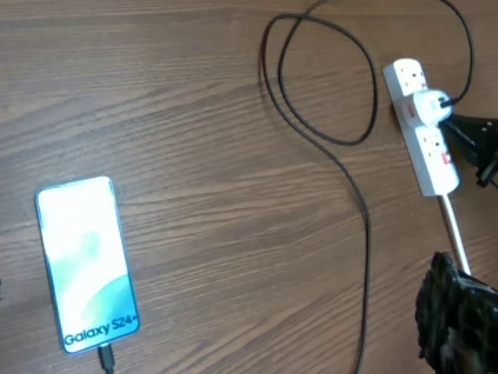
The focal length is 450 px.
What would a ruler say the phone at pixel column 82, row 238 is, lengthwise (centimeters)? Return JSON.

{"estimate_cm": 16.0}

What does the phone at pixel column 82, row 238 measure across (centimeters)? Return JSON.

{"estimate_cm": 7.3}

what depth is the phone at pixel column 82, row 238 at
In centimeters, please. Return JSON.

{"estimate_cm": 44.5}

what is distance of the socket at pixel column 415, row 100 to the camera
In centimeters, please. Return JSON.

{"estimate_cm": 63.2}

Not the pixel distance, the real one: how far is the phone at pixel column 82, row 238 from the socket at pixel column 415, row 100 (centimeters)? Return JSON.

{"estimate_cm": 48.0}

